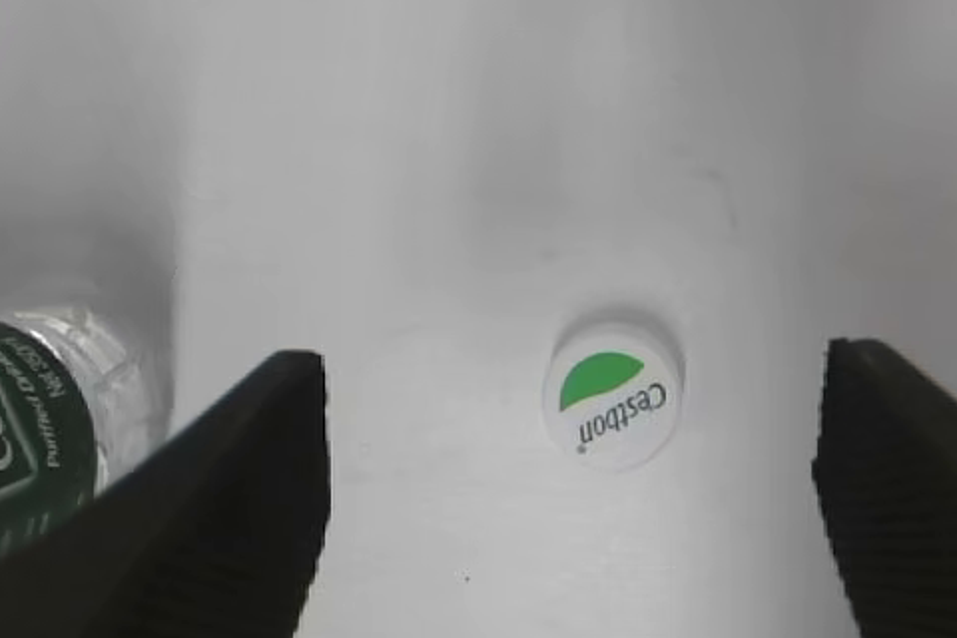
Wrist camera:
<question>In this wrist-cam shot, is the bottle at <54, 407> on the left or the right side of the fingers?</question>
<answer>Left, as far as I can tell.</answer>
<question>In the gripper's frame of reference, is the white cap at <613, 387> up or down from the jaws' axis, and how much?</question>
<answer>Go 4 cm down.</answer>
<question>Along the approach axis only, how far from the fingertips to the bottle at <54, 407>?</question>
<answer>6 cm forward.</answer>
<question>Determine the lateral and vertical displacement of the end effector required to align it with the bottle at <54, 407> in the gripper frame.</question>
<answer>It's 10 cm left and 4 cm down in the gripper's frame.</answer>
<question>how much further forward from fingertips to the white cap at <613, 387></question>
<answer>Estimated 7 cm.</answer>
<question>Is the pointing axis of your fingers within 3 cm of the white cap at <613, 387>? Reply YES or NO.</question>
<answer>NO</answer>
